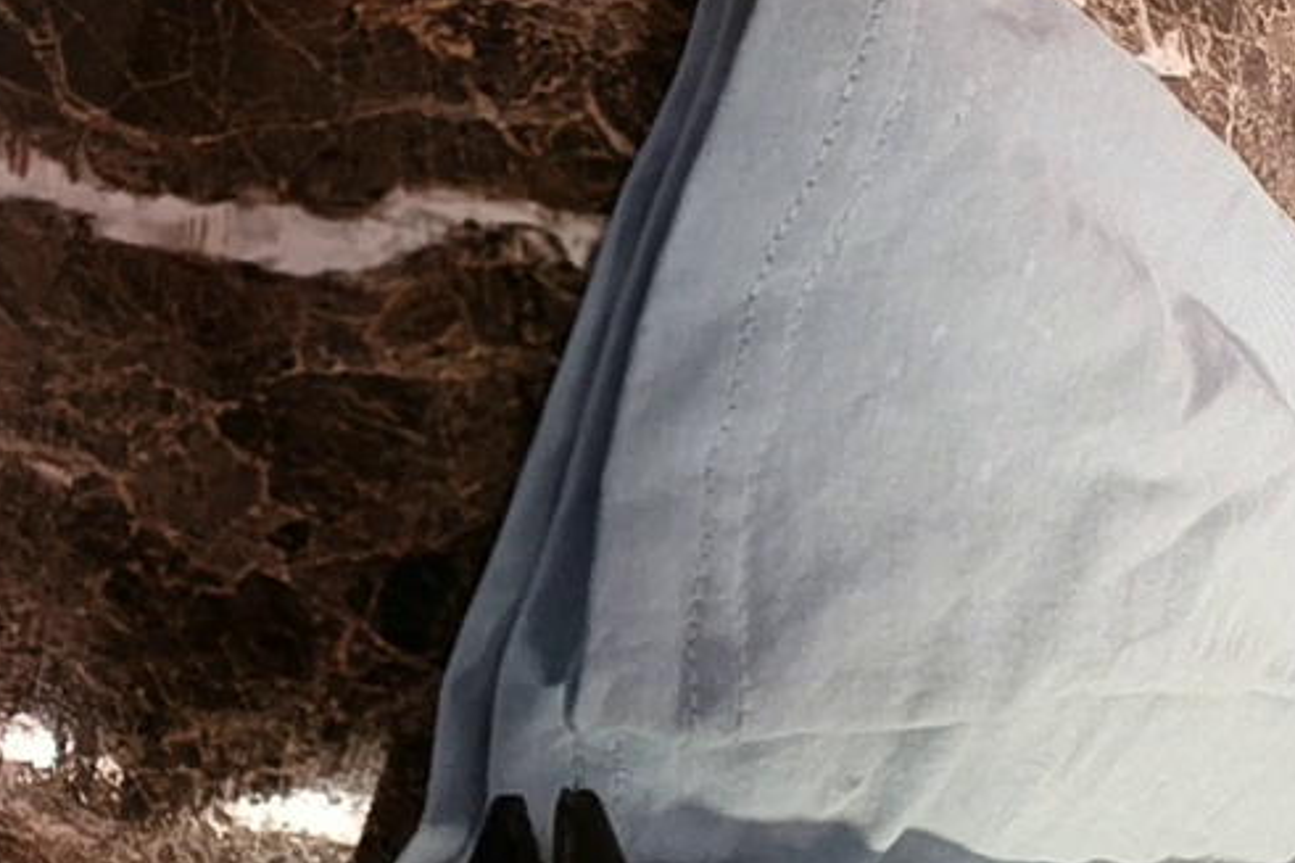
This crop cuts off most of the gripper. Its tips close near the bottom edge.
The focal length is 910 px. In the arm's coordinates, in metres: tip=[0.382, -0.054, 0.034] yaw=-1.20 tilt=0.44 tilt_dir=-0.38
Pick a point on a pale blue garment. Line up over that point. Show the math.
Pale blue garment: pixel (937, 584)
Where the gripper would land: (518, 779)
Offset right in the image ≈ 0.057 m
Offset up in the image ≈ 0.020 m
Image right, in the arm's axes = (cos(yaw), sin(yaw)) = (cos(-1.20), sin(-1.20)) = (0.362, -0.932)
Image up, in the arm's axes = (-sin(yaw), cos(yaw)) = (0.932, 0.362)
Move = offset right × image right + offset up × image up = 0.057 × (0.362, -0.932) + 0.020 × (0.932, 0.362) = (0.039, -0.046) m
Target = tip + move = (0.382, -0.054) + (0.039, -0.046) = (0.421, -0.100) m
Distance to move = √(0.039² + (-0.046)²) = 0.060 m
Lined up already (within 0.02 m)? 0.060 ≥ 0.02, so no
